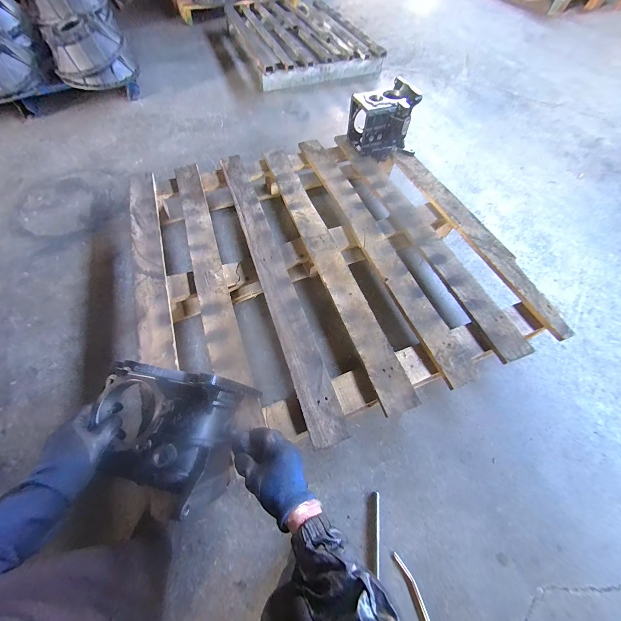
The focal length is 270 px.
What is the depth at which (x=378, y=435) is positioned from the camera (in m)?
0.70

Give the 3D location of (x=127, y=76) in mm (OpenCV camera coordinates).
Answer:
(-1084, -1391, 1576)

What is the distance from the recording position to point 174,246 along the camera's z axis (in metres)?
1.06

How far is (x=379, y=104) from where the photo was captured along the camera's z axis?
3.272 ft

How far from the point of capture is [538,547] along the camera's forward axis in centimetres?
59.0

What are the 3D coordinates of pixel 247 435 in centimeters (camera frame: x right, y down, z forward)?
(-10.7, 21.3, 45.3)

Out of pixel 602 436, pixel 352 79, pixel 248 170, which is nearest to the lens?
pixel 602 436

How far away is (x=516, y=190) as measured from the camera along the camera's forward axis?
4.245 ft

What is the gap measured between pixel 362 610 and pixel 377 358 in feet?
1.43

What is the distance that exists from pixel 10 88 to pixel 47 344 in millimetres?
1631

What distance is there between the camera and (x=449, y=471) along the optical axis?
661 millimetres

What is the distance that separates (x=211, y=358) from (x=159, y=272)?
0.34m

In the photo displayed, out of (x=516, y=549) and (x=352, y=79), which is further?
(x=352, y=79)

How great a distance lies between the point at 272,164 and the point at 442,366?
968 millimetres

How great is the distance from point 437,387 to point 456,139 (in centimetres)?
150.2

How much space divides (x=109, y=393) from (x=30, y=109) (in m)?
2.13

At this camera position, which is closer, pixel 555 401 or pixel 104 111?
pixel 555 401

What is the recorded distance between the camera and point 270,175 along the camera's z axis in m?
1.07

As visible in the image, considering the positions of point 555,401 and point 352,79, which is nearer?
point 555,401

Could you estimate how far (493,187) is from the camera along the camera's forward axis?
4.236 ft

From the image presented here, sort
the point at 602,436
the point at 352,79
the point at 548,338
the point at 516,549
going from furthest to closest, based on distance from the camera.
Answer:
1. the point at 352,79
2. the point at 548,338
3. the point at 602,436
4. the point at 516,549

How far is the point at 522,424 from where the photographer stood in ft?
2.36

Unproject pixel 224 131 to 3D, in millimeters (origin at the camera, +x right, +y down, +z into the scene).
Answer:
(-486, -1018, 1509)
